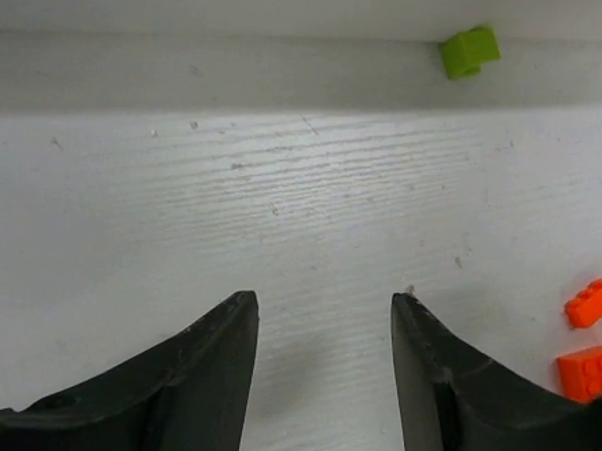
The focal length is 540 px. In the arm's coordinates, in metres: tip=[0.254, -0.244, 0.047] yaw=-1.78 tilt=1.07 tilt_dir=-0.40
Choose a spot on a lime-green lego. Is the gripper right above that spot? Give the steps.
Lime-green lego: pixel (469, 48)
Going straight down, the gripper lands at: (296, 309)
Offset right in the image ≈ 0.064 m
Offset up in the image ≈ 0.099 m
Image right, in the arm's axes = (cos(yaw), sin(yaw)) = (cos(-1.78), sin(-1.78)) = (-0.208, -0.978)
Image up, in the arm's axes = (-sin(yaw), cos(yaw)) = (0.978, -0.208)
Move = offset right × image right + offset up × image up = 0.064 × (-0.208, -0.978) + 0.099 × (0.978, -0.208) = (0.084, -0.083) m
Target = tip + move = (0.254, -0.244) + (0.084, -0.083) = (0.338, -0.327) m
Distance to move = √(0.084² + (-0.083)²) = 0.118 m
Lined up (within 0.02 m)? 0.118 ≥ 0.02, so no
